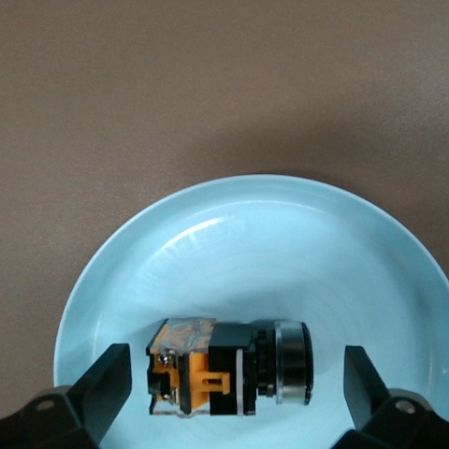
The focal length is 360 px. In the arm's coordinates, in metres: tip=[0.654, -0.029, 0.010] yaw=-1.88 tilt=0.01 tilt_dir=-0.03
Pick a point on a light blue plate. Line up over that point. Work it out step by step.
Light blue plate: at (241, 248)
Going straight down, the gripper lands at: (237, 365)
Error right in the picture ≈ 0.004 m
Error up in the picture ≈ 0.054 m
Picture right, in the arm's axes = (cos(yaw), sin(yaw)) = (cos(-1.88), sin(-1.88)) = (-0.304, -0.953)
Picture up, in the arm's axes = (-sin(yaw), cos(yaw)) = (0.953, -0.304)
Move = error right × picture right + error up × picture up = 0.004 × (-0.304, -0.953) + 0.054 × (0.953, -0.304) = (0.050, -0.020) m
New position = tip + move = (0.654, -0.029) + (0.050, -0.020) = (0.704, -0.049) m
Length of the move = √(0.050² + (-0.020)²) = 0.054 m
Lined up before moving (within 0.02 m)? 0.054 ≥ 0.02, so no
